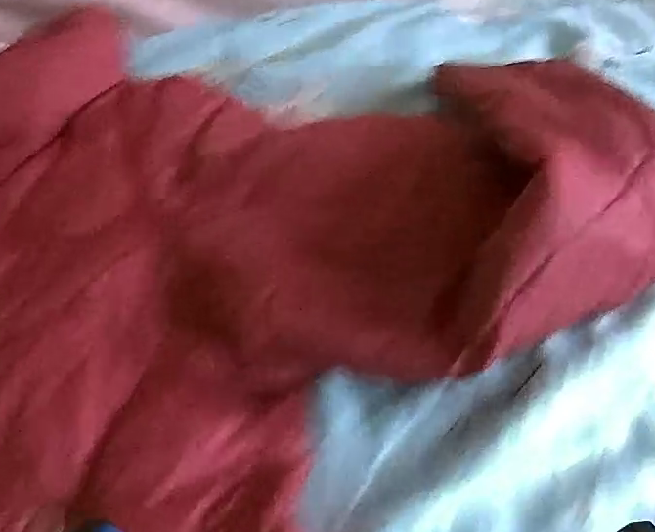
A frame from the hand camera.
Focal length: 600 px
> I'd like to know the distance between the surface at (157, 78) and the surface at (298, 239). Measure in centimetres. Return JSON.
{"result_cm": 20.7}
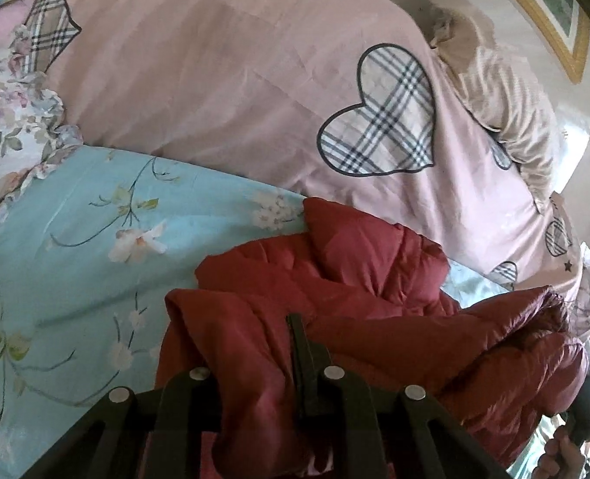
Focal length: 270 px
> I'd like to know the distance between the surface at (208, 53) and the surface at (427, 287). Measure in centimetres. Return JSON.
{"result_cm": 43.6}
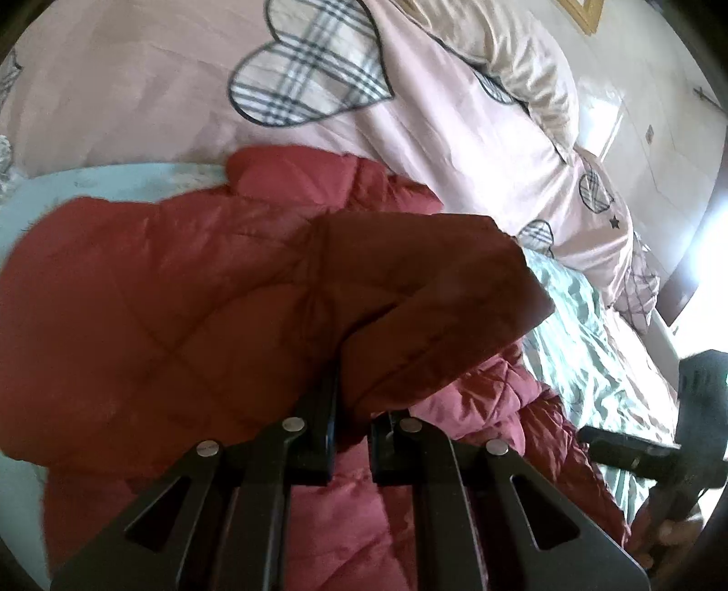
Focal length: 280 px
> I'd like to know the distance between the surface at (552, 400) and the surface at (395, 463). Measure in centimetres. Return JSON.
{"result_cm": 29.3}
